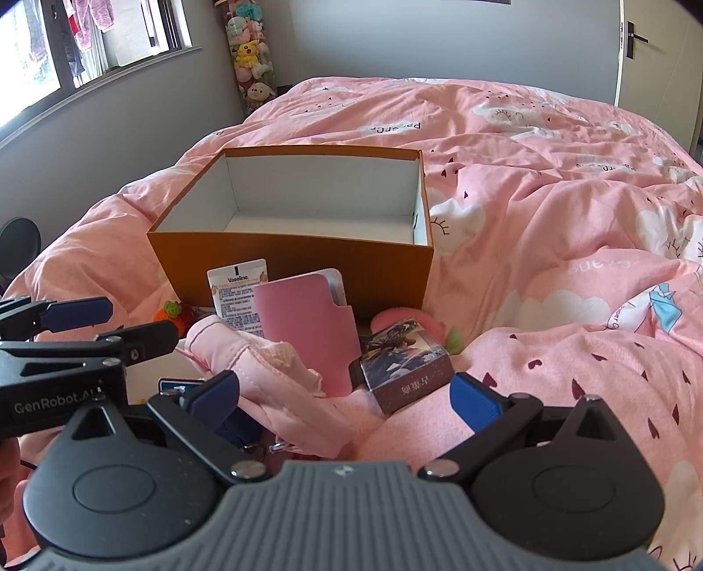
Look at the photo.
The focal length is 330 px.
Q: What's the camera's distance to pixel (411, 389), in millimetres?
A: 212 mm
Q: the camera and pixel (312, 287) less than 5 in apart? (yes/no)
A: no
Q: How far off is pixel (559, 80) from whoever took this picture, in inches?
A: 55.2 in
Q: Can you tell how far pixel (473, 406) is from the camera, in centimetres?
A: 11.0 cm
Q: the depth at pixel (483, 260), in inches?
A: 15.9 in
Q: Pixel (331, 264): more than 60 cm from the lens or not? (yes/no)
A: no
